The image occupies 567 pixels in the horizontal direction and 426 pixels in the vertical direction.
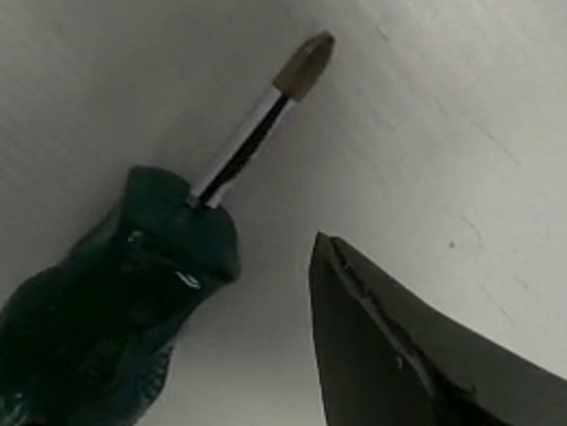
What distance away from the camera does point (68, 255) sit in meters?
0.155

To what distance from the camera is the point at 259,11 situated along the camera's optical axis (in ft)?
0.470

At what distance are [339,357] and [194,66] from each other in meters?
0.056

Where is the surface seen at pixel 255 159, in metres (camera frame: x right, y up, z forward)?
(-0.006, 0.010, 0.158)

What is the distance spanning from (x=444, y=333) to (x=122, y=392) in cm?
7.1

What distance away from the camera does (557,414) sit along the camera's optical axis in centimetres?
8.0

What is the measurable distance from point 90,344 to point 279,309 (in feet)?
0.143

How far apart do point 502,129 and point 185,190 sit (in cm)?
5.7

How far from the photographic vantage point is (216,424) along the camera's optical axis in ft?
0.639

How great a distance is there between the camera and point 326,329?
0.140 metres

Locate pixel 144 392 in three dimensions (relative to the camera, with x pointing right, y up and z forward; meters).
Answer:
(-0.026, -0.033, 0.158)

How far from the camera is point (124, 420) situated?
0.518 feet

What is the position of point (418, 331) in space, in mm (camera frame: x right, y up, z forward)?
(16, -14, 104)

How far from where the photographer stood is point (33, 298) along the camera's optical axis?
153mm

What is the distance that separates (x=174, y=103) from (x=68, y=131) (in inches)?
0.85

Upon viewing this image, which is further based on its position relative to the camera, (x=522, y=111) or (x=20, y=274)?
(x=20, y=274)

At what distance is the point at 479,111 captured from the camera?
0.152 m

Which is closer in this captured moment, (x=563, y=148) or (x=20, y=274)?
(x=563, y=148)

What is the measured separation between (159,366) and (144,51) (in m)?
0.058

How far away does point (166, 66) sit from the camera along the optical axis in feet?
0.489
